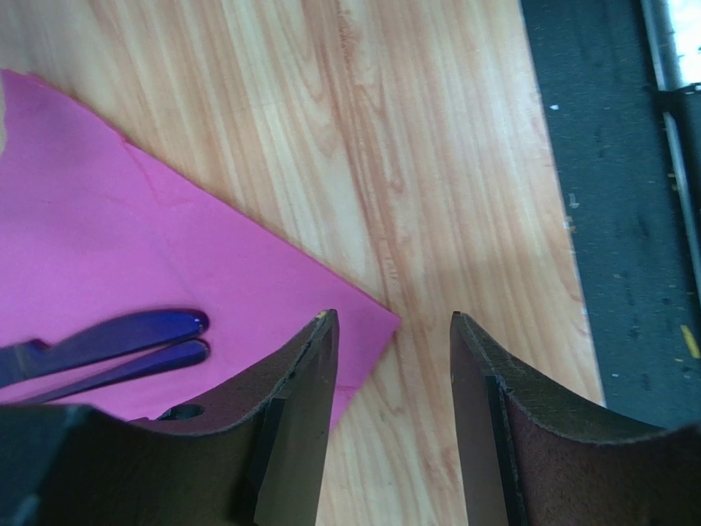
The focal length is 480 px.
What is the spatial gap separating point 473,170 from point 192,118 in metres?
0.12

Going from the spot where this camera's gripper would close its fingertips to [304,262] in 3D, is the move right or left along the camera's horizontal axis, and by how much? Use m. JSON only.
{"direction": "left", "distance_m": 0.031}

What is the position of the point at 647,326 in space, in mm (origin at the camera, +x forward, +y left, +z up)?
(157, -105, -22)

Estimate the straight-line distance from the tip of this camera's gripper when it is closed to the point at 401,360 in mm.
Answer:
33

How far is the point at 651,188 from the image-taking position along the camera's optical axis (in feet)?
0.49

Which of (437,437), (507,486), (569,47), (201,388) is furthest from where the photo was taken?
(201,388)

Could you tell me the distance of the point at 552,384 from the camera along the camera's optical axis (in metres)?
0.09

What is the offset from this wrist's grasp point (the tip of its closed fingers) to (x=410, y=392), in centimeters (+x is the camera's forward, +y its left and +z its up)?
(2.9, -0.9, -2.9)

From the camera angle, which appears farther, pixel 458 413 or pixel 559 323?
pixel 559 323

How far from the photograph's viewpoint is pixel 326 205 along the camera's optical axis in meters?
0.18

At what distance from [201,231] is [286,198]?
41mm

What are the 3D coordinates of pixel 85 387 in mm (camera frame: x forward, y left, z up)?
(237, 126, -59)

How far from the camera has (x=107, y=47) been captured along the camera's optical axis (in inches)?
8.23

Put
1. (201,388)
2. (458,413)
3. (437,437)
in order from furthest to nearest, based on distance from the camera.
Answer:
(201,388) → (437,437) → (458,413)

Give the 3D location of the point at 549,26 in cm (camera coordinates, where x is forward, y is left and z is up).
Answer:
(14.8, -6.5, 7.7)

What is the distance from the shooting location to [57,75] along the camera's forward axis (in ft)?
0.73

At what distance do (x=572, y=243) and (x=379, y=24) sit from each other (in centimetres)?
10.2

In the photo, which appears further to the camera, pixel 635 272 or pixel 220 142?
pixel 220 142

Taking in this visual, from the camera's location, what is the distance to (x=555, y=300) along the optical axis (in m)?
0.15

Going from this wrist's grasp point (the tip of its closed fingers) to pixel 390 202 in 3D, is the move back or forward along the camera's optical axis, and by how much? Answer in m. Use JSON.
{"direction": "forward", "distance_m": 0.023}

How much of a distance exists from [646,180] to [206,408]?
0.492ft

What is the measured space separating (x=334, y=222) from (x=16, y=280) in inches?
6.75

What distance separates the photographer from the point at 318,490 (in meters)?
0.11

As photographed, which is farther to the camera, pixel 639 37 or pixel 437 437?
pixel 437 437

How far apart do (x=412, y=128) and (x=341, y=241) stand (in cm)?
4.9

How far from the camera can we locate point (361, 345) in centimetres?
18.1

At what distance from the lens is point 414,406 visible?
0.18m
